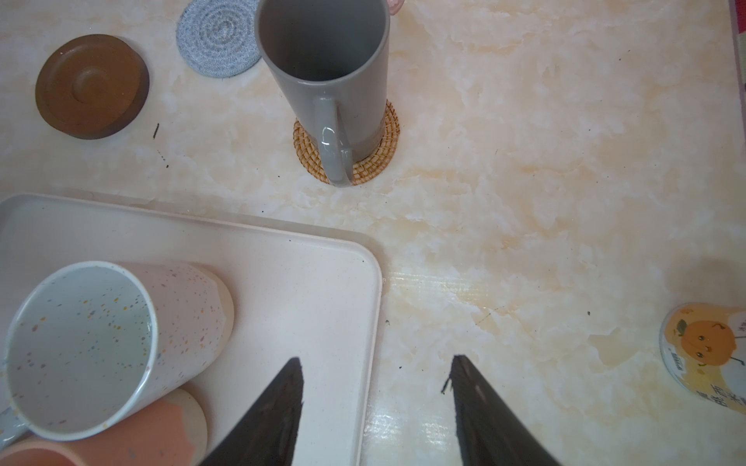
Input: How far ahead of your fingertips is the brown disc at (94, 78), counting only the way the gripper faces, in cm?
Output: Something like 25.5 centimetres.
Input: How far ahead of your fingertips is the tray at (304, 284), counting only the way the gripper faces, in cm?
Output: Something like 13.2 centimetres.
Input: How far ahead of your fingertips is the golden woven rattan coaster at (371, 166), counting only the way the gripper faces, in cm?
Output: Something like 19.4 centimetres.
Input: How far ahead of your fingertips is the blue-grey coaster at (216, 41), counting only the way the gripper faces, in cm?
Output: Something like 27.8 centimetres.
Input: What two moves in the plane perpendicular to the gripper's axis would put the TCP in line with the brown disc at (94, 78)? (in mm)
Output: It's 297 millimetres left and 89 millimetres up.
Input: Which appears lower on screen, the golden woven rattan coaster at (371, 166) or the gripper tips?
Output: In the frame, the gripper tips appear lower than the golden woven rattan coaster at (371, 166).
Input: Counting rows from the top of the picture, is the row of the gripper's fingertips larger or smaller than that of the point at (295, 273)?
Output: The row number is larger for the gripper's fingertips.
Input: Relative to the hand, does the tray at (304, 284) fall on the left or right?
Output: Hmm, left.
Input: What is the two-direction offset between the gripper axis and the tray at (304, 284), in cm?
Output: You'd move 6.4 centimetres left and 7.1 centimetres down.
